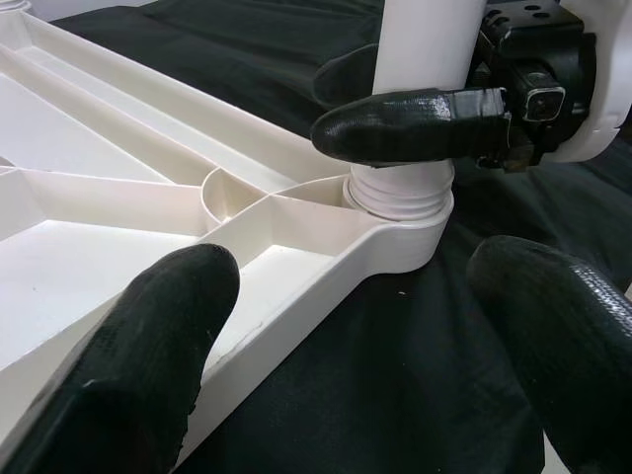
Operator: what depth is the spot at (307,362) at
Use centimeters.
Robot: ~16.6cm
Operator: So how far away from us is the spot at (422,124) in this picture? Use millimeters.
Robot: ~135mm
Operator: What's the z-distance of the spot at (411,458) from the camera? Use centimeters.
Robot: ~13.9cm
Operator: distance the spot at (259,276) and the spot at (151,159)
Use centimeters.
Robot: ~11.7cm
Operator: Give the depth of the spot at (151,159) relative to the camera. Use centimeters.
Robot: ~24.1cm
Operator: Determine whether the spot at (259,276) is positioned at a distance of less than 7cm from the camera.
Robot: no
